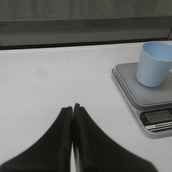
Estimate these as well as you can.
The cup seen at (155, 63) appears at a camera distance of 35.4 cm.
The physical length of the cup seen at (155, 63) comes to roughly 10.1 cm.
